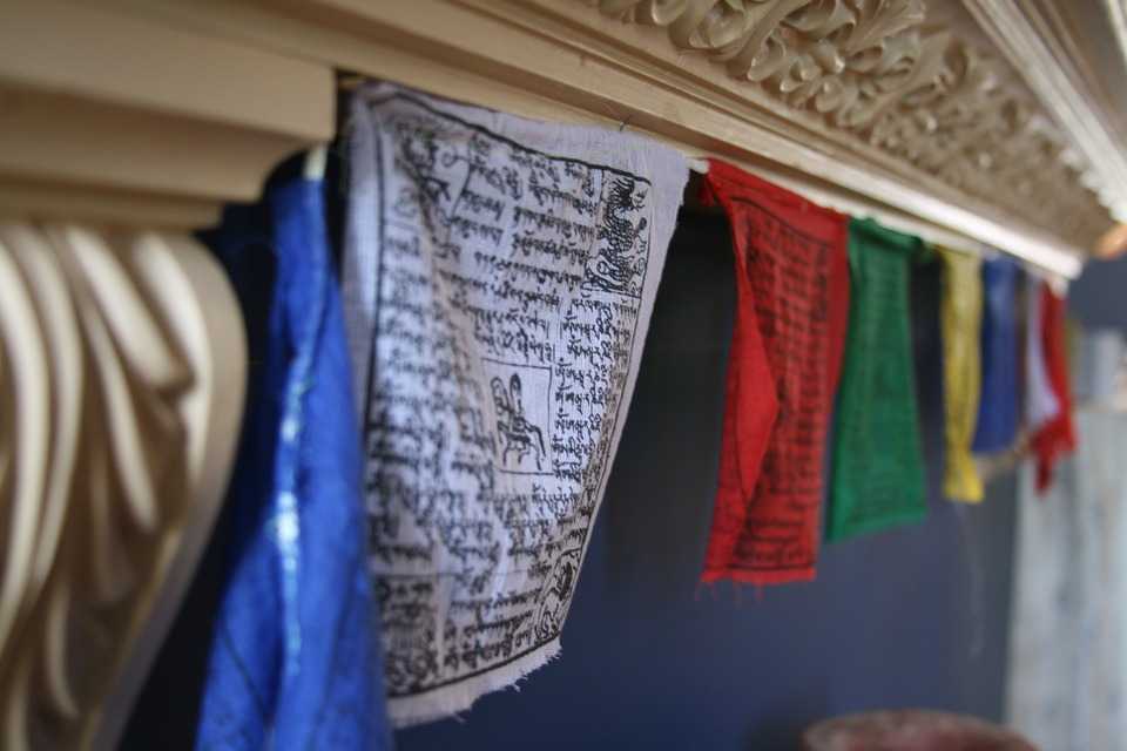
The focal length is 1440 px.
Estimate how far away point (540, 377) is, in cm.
59.6
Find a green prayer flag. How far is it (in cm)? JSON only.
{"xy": [877, 391], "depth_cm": 91.0}
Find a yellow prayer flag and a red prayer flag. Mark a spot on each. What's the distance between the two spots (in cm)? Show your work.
Yellow prayer flag: pixel (962, 370), depth ≈ 103.2 cm
Red prayer flag: pixel (775, 378), depth ≈ 74.2 cm
Gap across the image ≈ 17.7 cm
Depth gap = 103.2 − 74.2 = 29.0 cm
Total distance = √(gap across the image² + depth gap²) = √(17.7² + 29.0²) = 34.0 cm
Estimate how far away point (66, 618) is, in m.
0.499
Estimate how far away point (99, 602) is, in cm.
50.7
